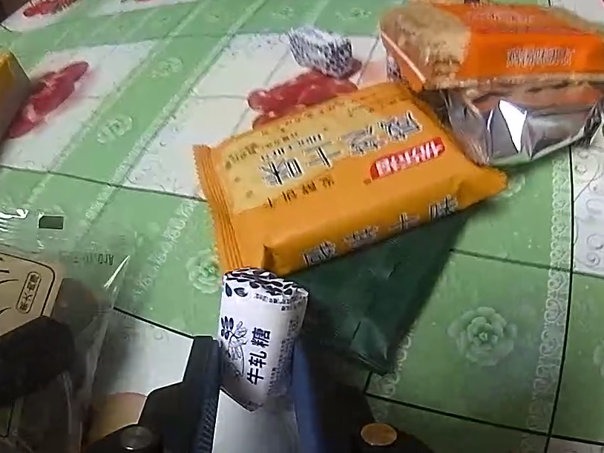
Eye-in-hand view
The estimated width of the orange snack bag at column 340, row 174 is 8.8cm.
